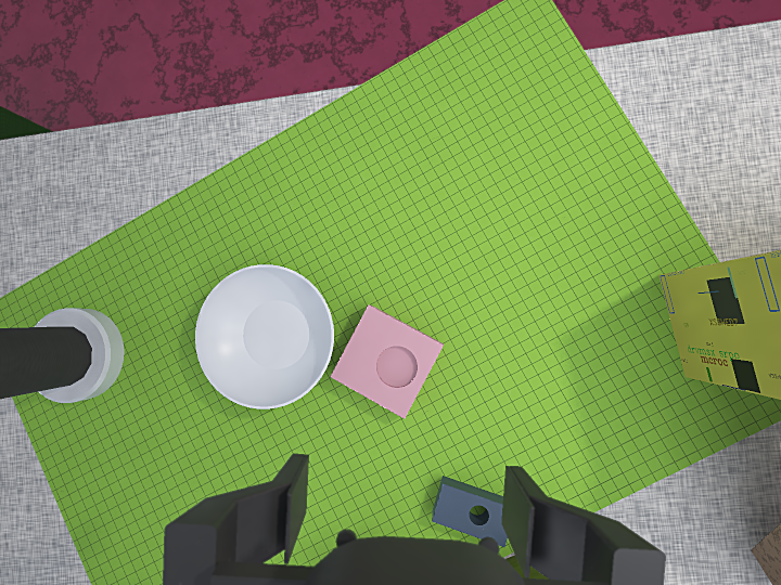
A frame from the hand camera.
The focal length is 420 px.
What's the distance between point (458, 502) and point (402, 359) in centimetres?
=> Roughly 12.7 centimeters.
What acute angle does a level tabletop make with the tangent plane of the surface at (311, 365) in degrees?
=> Roughly 38 degrees.
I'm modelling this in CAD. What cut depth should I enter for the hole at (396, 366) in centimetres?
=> Roughly 0.5 centimeters.
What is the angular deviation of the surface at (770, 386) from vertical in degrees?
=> Roughly 0 degrees.
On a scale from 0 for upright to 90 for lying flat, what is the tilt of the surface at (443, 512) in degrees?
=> Roughly 90 degrees.
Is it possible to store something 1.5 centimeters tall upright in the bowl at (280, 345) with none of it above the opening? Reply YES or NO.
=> YES.
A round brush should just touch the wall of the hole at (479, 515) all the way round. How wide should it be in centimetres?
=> Roughly 1.6 centimeters.
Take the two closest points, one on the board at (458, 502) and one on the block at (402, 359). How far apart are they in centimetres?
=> Roughly 6.3 centimeters.
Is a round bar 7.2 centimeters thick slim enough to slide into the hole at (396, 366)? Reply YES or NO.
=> NO.
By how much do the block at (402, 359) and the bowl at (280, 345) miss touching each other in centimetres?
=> Roughly 0.7 centimeters.
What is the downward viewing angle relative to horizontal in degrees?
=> Roughly 83 degrees.
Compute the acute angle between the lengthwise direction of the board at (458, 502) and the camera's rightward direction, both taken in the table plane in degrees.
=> Roughly 17 degrees.
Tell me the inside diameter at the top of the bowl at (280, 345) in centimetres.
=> Roughly 12.0 centimeters.
